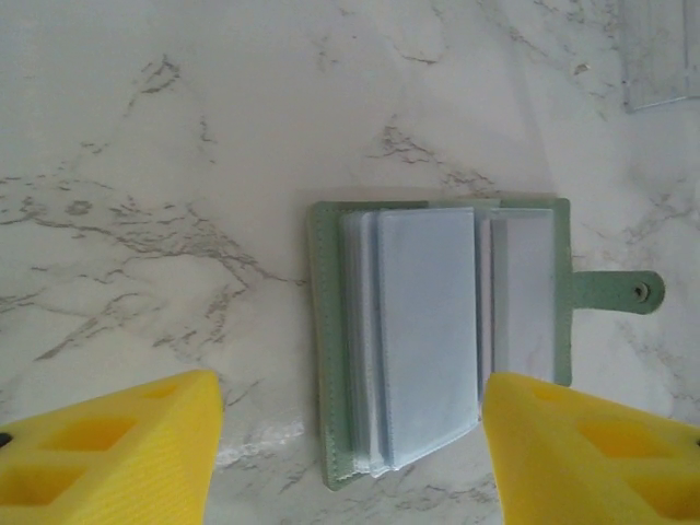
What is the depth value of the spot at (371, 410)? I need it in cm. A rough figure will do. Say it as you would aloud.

Fifteen centimetres

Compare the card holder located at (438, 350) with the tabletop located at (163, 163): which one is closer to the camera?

The tabletop

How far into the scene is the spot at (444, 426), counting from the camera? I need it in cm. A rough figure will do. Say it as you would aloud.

Seventeen centimetres

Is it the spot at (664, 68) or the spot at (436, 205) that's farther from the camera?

The spot at (664, 68)

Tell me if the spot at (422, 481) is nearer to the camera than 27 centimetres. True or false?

True

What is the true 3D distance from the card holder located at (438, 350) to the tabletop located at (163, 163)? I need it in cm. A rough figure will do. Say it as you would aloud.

Twelve centimetres

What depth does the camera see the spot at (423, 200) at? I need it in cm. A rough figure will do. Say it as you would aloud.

Eighteen centimetres

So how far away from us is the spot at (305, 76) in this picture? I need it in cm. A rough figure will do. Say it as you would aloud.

Fifteen centimetres

